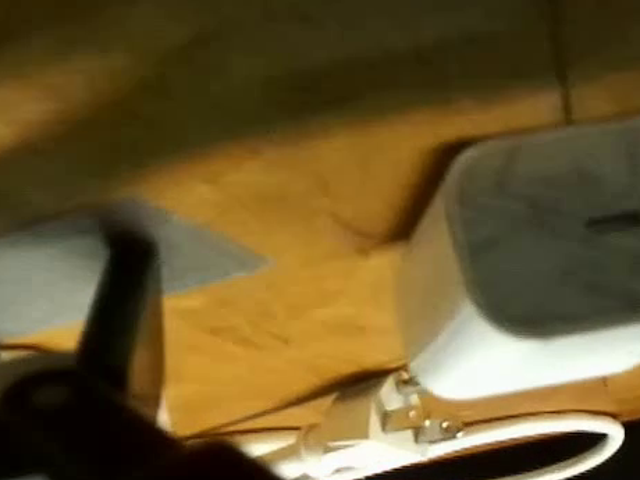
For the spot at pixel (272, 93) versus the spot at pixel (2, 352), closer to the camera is the spot at pixel (272, 93).
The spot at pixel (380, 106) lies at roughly five inches from the camera.
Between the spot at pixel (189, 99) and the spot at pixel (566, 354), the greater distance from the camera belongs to the spot at pixel (566, 354).
